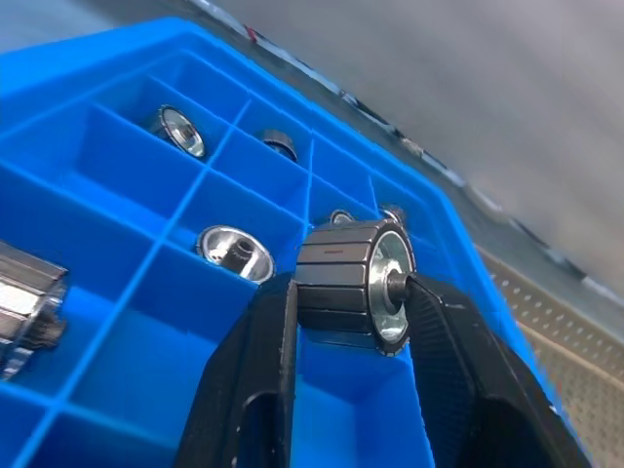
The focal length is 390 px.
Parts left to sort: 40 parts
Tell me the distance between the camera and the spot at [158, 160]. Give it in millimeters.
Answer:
158 mm
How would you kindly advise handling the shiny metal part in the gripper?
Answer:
Please keep a steady, gentle grip on it and lower it slowly so it isn't dropped or scratched.
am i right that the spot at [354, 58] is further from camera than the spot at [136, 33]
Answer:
yes
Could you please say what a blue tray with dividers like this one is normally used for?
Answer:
Sorting and storing small parts
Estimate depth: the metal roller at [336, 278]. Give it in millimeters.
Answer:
91 mm
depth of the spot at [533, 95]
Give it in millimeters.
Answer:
530 mm
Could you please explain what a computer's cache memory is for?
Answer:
Cache memory keeps frequently used data close to the processor so it can be reached more quickly.
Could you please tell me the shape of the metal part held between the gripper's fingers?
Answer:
Cylindrical, with lengthwise grooves
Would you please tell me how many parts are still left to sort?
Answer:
There are 40 parts left to sort.
